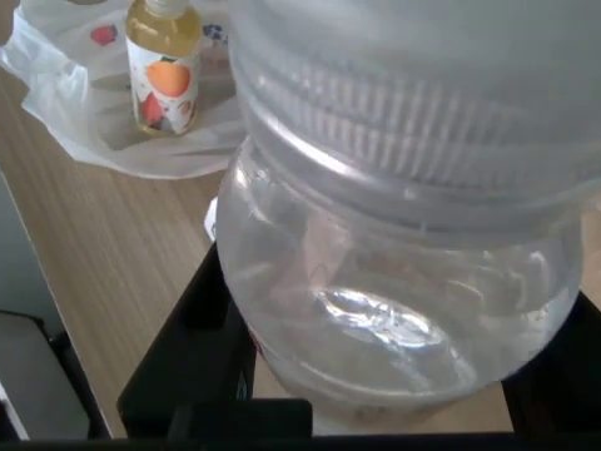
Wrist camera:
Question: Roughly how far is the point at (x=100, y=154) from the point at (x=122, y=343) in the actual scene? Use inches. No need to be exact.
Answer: Estimated: 7 inches.

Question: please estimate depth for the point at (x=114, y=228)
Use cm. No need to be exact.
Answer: Approximately 42 centimeters.

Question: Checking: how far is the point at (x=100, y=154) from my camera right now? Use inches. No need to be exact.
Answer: Around 15 inches.

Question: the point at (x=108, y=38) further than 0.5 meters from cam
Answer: nope

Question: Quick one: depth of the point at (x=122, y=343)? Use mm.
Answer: About 373 millimeters from the camera.

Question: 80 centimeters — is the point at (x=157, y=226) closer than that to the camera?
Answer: yep

